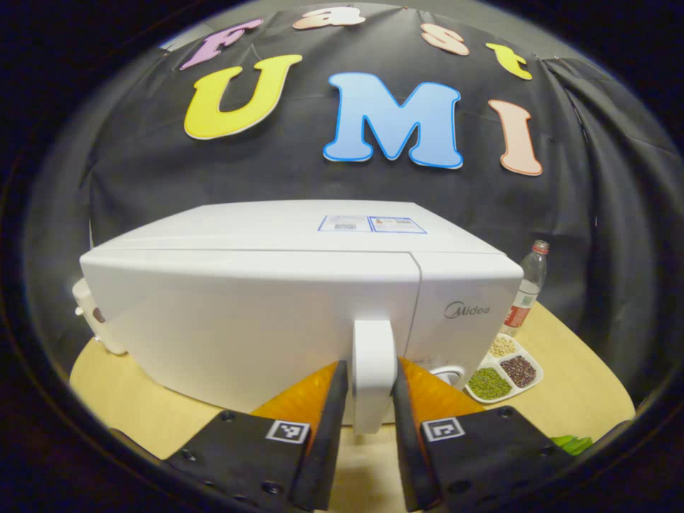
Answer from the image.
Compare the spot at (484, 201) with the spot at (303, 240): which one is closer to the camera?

The spot at (303, 240)

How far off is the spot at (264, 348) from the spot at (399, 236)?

13 centimetres

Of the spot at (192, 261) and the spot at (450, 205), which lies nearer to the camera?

The spot at (192, 261)

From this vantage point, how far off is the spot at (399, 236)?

16 centimetres

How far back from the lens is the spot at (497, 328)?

12 centimetres

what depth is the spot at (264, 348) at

13 centimetres

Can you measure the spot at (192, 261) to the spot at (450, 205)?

57 centimetres

